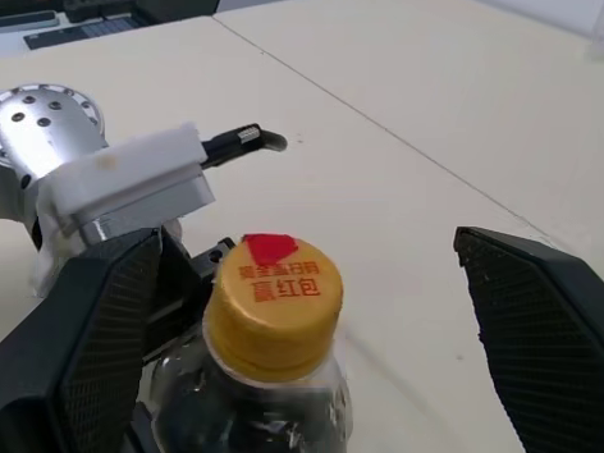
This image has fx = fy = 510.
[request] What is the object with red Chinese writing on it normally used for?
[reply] Sealing a bottle
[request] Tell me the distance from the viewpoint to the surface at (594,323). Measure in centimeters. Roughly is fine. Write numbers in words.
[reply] Seven centimetres
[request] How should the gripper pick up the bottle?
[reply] Close gently around its sides and keep it upright, taking care not to bump the device next to it.
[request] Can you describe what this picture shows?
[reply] A clear bottle with a yellow-orange cap stands on a pale surface between two black ribbed gripper fingers, with a white and silver mechanical device beside it.
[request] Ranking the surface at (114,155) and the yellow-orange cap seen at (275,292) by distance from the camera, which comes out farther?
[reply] The surface at (114,155)
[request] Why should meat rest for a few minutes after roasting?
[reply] Resting helps the meat hold on to its juices when it is cut.
